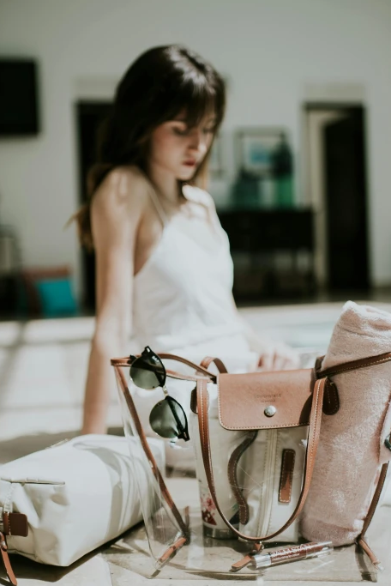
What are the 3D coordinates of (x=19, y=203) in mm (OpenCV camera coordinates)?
(-1827, -924, 7242)

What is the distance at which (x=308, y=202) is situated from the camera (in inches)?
324

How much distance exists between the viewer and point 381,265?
8.35 metres

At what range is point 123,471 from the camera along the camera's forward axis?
3.73ft

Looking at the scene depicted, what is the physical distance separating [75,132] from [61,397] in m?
5.33

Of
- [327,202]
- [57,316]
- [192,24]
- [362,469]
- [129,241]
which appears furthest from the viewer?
[327,202]

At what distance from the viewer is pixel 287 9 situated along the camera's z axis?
7845mm

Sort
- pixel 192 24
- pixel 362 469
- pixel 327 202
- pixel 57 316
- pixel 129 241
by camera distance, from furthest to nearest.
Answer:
pixel 327 202 > pixel 192 24 > pixel 57 316 > pixel 129 241 > pixel 362 469

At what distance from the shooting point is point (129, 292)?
150cm

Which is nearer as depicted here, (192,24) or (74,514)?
(74,514)

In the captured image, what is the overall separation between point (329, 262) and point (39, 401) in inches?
297

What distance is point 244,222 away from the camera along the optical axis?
7454mm

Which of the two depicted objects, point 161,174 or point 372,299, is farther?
point 372,299

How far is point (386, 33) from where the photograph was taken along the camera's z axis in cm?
820

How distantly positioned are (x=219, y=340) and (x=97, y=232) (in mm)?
358

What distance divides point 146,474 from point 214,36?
724cm

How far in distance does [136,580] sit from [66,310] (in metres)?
5.73

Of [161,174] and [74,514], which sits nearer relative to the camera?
[74,514]

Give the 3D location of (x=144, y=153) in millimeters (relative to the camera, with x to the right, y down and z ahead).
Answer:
(-119, -325, 1632)

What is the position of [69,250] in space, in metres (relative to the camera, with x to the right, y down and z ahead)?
(-1.33, -0.44, 7.38)

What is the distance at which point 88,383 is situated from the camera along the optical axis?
4.44ft

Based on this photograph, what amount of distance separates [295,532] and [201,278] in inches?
26.3

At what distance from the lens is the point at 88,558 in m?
1.09
